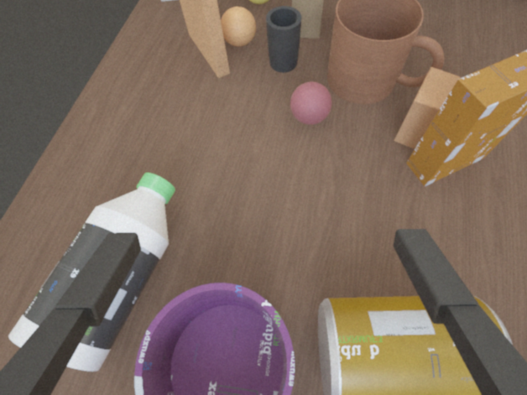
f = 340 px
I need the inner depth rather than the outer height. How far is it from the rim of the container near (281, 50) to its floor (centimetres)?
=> 5.8
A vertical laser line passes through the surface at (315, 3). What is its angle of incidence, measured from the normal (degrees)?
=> 90
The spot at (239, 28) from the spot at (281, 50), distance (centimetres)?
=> 6.1
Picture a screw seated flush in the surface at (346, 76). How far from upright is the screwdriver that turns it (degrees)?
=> 89
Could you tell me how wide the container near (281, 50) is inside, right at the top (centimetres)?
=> 2.9
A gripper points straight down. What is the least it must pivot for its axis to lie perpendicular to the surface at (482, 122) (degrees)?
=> 90
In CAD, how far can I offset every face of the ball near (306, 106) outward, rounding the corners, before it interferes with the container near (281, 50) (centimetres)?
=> 4.8
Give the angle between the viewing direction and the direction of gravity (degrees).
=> 26
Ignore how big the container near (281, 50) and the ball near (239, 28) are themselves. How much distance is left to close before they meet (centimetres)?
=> 2.6
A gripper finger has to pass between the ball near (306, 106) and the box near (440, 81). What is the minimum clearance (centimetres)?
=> 7.1
